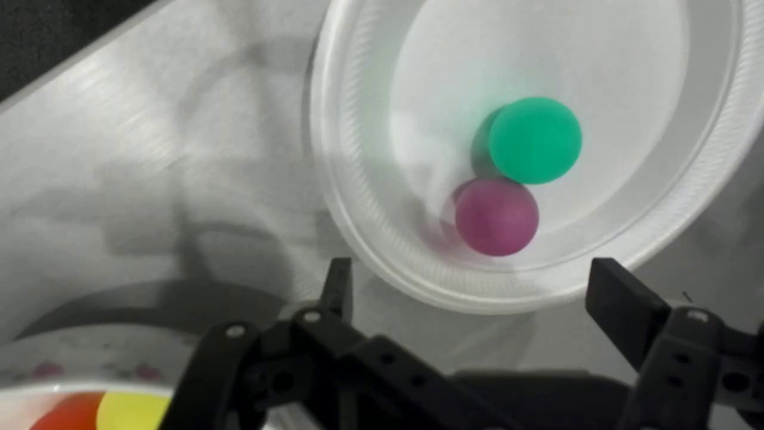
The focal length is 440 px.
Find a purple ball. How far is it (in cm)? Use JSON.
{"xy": [496, 217], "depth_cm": 20.3}
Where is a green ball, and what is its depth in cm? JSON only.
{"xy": [536, 140], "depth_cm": 19.8}
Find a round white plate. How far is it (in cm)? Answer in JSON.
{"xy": [344, 178], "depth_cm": 19.3}
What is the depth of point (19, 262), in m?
0.19
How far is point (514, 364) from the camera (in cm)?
30.8
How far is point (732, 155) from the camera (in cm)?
22.4
